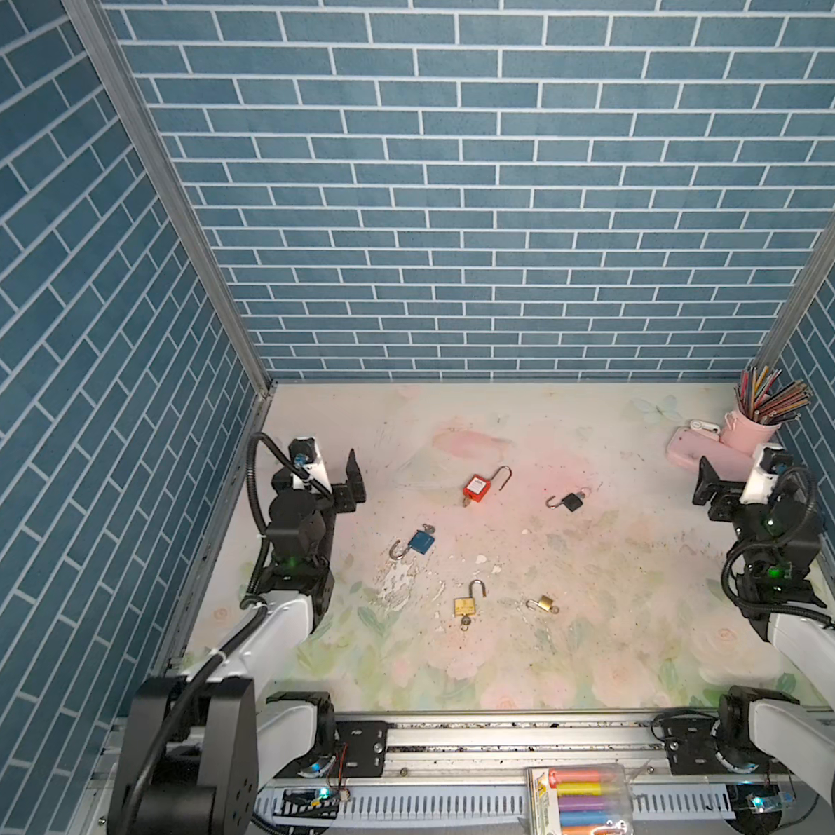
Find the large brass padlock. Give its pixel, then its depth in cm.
(463, 606), 88.4 cm
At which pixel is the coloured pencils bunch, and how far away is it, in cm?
(761, 394), 105.9 cm
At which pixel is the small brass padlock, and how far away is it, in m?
(546, 603), 0.892 m
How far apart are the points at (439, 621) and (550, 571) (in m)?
0.21
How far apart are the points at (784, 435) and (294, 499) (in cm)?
104.2
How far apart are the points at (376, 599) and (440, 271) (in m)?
0.64
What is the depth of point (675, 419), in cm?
117.7
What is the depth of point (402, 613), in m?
0.89
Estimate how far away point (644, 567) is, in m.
0.94
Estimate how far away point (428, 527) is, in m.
0.98
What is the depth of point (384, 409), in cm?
118.1
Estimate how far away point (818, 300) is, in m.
1.05
